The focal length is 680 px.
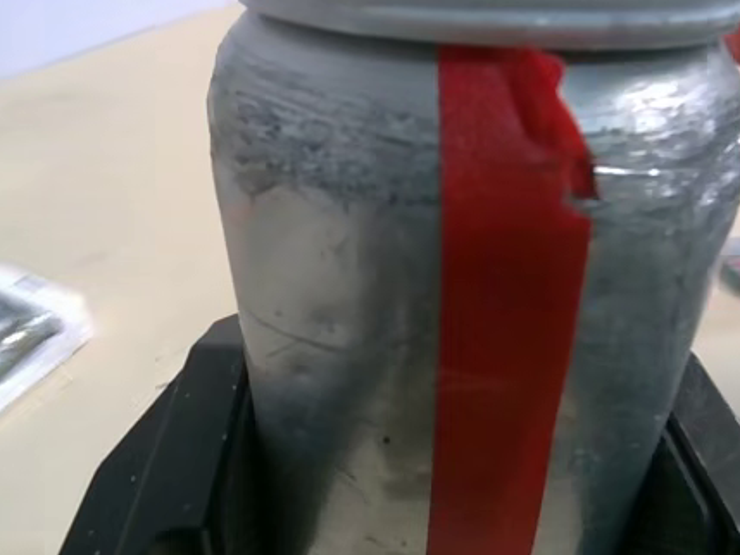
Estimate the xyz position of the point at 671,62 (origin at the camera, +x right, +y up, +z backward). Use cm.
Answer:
(2.5, 1.8, -5.6)

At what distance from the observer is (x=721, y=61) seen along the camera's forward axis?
0.06 metres

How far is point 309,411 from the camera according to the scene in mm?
61

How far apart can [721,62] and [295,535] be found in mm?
61

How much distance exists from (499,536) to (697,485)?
0.72 inches

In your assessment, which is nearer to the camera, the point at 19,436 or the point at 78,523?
the point at 78,523

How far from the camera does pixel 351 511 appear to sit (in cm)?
6.4

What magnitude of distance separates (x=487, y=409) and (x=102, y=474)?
0.04 meters

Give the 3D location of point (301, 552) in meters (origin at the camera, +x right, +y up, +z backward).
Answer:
(-0.007, -0.029, -0.071)

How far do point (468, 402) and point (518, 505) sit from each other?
1.3 centimetres

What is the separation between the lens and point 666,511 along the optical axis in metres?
0.06

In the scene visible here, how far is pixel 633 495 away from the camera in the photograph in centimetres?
6.7

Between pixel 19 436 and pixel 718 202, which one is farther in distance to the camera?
pixel 19 436

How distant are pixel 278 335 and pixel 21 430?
9.85 inches

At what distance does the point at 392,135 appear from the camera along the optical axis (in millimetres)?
53

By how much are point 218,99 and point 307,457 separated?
34 millimetres

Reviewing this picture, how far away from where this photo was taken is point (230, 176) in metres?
0.06

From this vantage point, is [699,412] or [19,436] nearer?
[699,412]

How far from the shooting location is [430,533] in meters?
0.06

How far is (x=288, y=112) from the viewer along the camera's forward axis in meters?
0.06

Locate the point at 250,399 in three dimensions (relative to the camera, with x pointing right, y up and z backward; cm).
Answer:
(-1.2, -1.3, -7.1)
